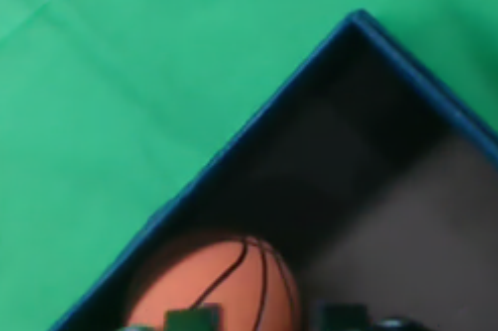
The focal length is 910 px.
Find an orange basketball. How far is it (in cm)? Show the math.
Pixel: (228, 275)
Endpoints: (134, 302), (295, 291)
Apparent size = √((295 - 134)² + (302 - 291)²) = 161 px
Physical size ≈ 5.3 cm
Distance = focal length × physical size / apparent size = 910 × 5.3 / 161 = 30.0 cm
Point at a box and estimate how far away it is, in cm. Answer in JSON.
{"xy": [422, 227], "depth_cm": 33.5}
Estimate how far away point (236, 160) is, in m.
0.341
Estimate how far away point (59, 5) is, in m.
0.362
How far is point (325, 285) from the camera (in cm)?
33.9
